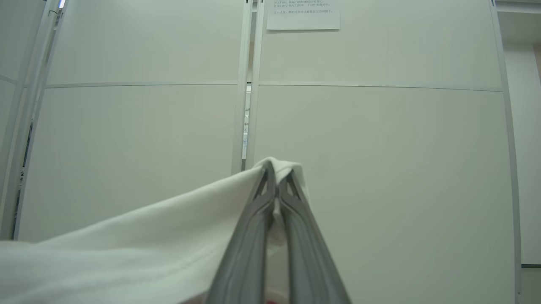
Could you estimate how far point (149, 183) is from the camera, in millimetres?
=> 801
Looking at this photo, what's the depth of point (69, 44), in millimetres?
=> 929
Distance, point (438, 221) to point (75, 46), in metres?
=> 1.674
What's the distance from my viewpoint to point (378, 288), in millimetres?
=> 700
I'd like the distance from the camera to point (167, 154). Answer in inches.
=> 32.0
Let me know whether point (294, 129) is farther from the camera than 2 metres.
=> No
